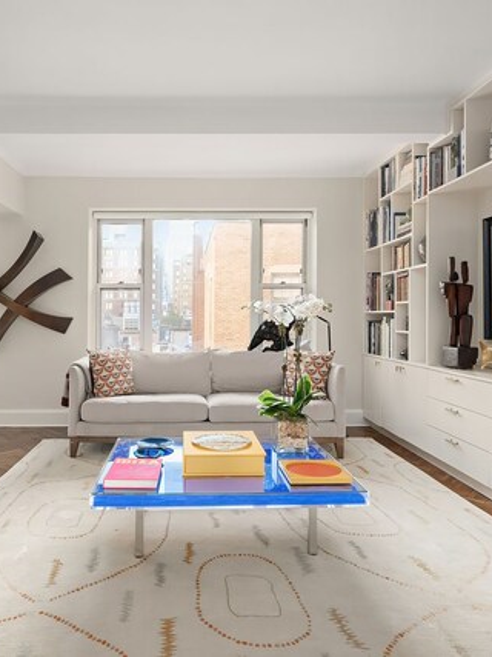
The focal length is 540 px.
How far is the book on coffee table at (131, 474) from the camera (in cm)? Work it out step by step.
Edge pixels: (105, 473), (160, 475)
True size ~ 24.3 cm
Size in pixels = sqrt((160 - 105)**2 + (475 - 473)**2) = 55 px
Distance = focal length * true size / size in pixels = 540 * 24.3 / 55 = 238.6 cm
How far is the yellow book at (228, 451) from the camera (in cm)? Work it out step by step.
Edge pixels: (182, 453), (265, 453)
True size ~ 36.6 cm
Size in pixels = 265 - 182 = 83 px
Distance = focal length * true size / size in pixels = 540 * 36.6 / 83 = 238.1 cm
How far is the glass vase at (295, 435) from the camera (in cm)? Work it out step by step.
Edge pixels: (292, 419), (292, 452)
True size ~ 17.1 cm
Size in pixels = 452 - 419 = 33 px
Distance = focal length * true size / size in pixels = 540 * 17.1 / 33 = 279.8 cm
